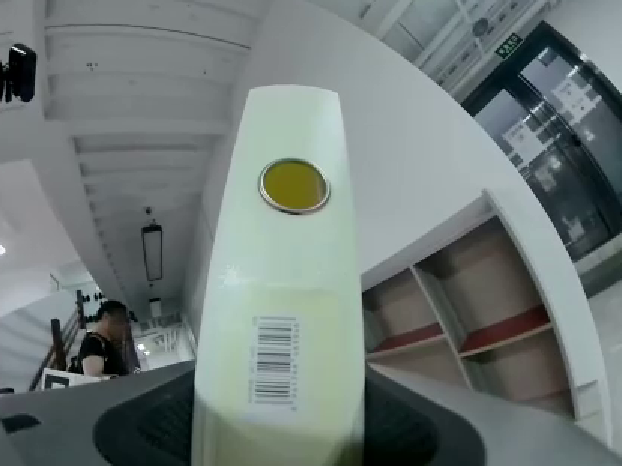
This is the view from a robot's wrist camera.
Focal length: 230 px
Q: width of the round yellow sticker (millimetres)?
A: 31
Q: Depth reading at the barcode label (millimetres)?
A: 74
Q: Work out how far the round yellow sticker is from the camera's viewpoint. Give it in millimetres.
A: 100
